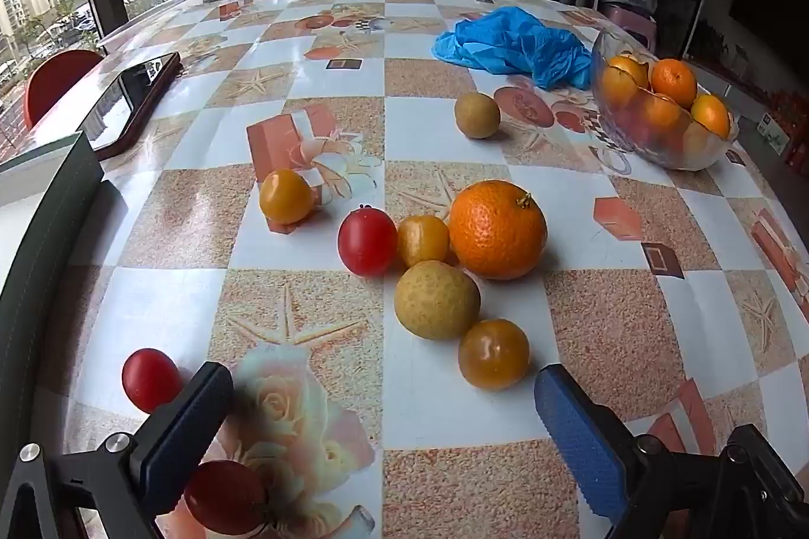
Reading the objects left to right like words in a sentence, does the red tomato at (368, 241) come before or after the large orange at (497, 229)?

Before

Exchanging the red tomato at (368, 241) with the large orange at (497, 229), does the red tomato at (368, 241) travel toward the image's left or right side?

Right

